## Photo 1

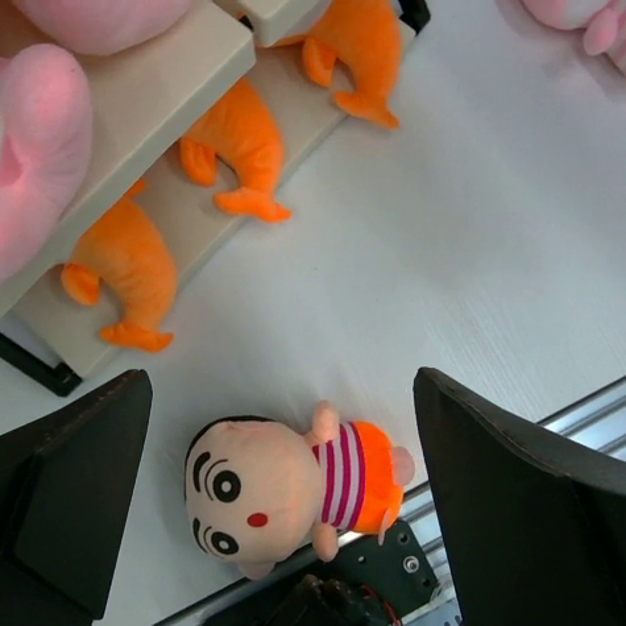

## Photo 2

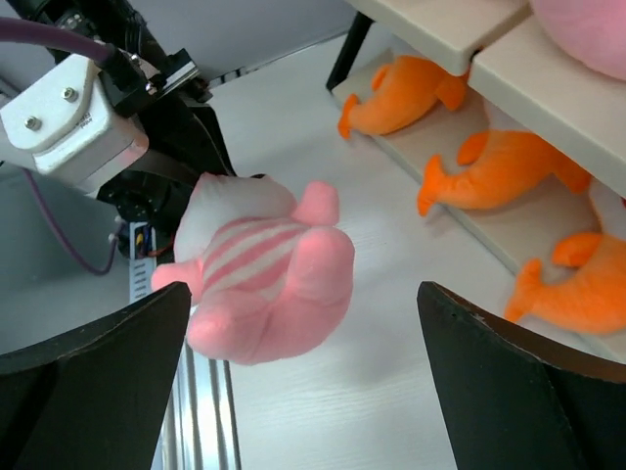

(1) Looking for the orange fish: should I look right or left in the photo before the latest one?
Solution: left
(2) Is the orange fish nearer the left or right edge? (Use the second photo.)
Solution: right
